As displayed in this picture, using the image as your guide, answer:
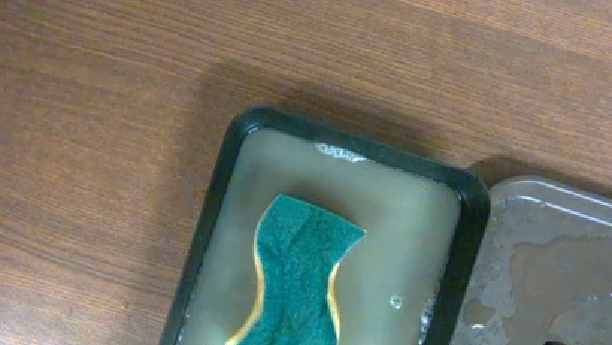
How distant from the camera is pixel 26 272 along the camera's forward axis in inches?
13.84

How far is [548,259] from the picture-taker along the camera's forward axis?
0.37 meters

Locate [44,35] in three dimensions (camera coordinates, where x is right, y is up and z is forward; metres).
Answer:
(-0.202, 0.106, 0.376)

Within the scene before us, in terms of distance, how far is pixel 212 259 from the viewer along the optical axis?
355mm

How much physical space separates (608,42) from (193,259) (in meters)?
0.37

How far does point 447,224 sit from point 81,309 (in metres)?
0.28

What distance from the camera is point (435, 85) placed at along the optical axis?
1.264ft

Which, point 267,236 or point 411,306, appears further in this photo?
point 411,306

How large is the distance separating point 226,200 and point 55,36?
0.18 m

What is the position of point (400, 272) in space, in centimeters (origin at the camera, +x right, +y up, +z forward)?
(7.1, -7.5, 36.1)

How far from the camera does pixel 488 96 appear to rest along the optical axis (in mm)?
386

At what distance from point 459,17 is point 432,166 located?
130 mm

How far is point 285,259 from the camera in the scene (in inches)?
12.97

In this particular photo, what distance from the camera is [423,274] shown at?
0.36 meters

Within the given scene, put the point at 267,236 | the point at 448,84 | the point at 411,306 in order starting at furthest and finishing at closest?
the point at 448,84, the point at 411,306, the point at 267,236

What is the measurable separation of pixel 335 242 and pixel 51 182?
8.55 inches

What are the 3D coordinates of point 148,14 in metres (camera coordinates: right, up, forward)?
(-0.122, 0.123, 0.382)

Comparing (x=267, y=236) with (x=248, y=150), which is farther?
(x=248, y=150)

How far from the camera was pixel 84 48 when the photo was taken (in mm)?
376

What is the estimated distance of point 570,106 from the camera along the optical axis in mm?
388

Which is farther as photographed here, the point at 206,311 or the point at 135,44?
the point at 135,44

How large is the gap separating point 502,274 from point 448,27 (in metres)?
0.20

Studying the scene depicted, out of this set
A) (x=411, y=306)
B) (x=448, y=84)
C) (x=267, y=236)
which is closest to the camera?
(x=267, y=236)
